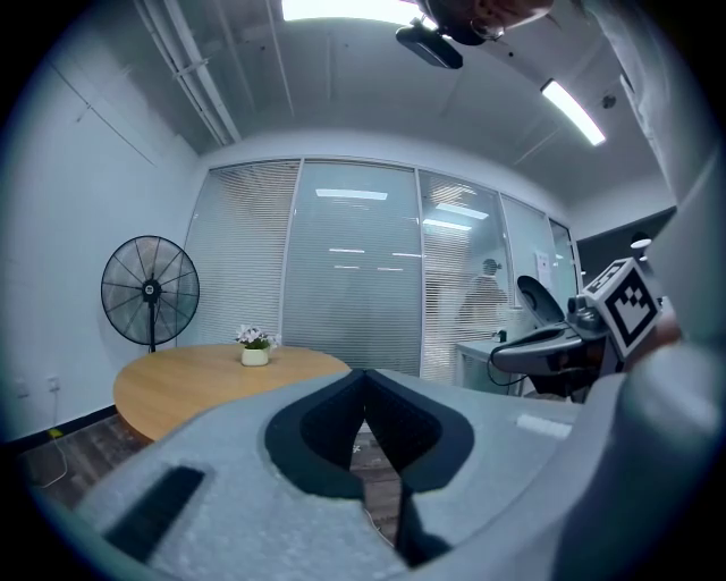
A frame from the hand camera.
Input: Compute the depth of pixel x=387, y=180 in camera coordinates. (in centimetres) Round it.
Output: 143 centimetres.
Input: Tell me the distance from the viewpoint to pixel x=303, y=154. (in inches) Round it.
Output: 54 inches.
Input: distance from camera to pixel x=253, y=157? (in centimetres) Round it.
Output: 132 centimetres.
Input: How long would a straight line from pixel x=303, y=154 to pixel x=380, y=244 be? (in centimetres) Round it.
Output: 118 centimetres.
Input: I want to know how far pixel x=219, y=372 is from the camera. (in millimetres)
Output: 524 millimetres.
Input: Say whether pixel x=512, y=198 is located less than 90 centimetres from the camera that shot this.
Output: No.
